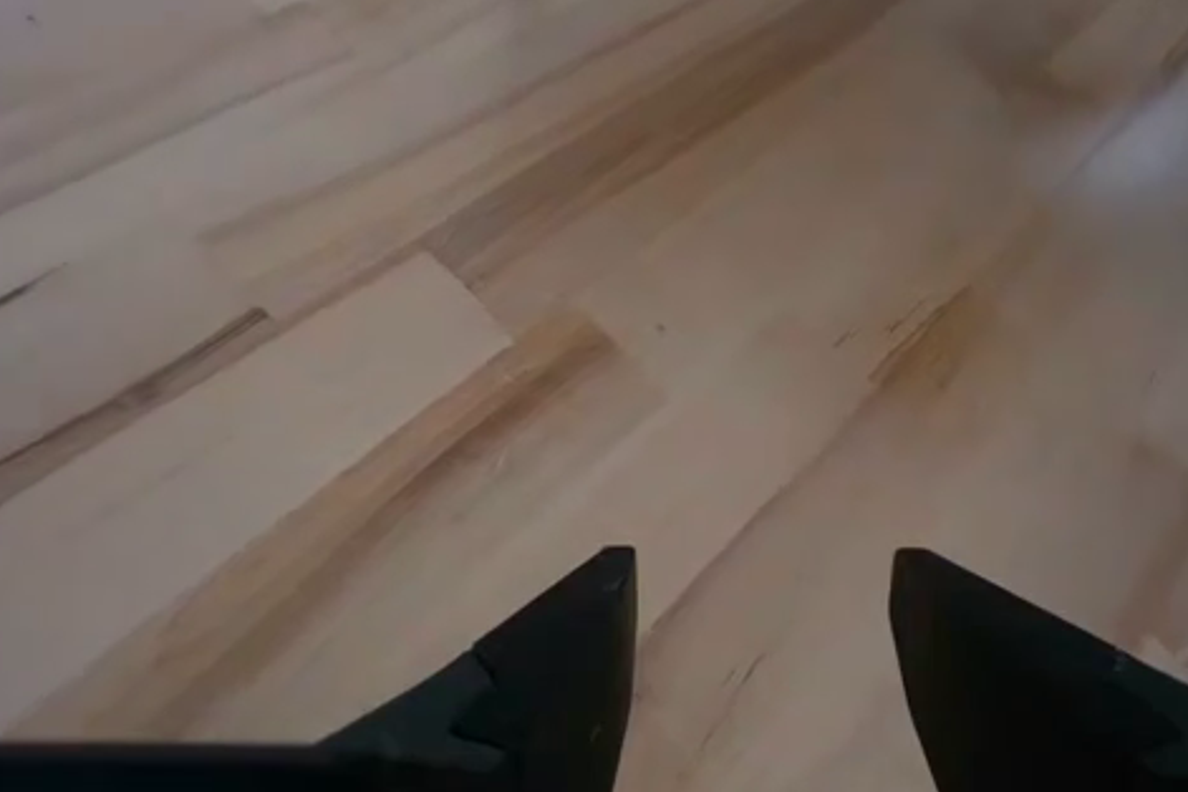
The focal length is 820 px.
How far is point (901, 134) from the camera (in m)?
0.35
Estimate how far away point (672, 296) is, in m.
0.28
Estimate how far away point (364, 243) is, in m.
0.25
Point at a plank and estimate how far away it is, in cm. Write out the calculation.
Position in the image: (97, 548)
Edges: (121, 434), (219, 566)
Apparent span = √((219 - 121)² + (566 - 434)²) = 164 px
True span ≈ 4.3 cm
Depth = focal length × true span / apparent span = 820 × 4.3 / 164 = 21.5 cm
